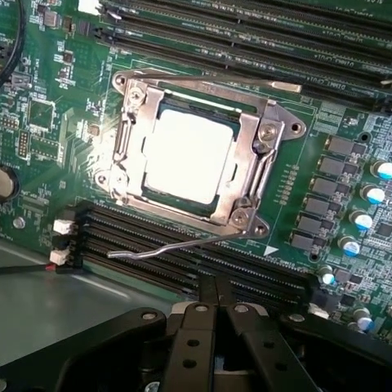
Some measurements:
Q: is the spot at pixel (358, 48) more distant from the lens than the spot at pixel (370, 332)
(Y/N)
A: N.
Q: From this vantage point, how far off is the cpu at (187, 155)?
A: 16.5 cm.
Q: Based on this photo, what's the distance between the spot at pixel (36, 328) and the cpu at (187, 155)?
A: 11.6 cm.
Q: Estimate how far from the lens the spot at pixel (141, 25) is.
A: 15.9 cm.
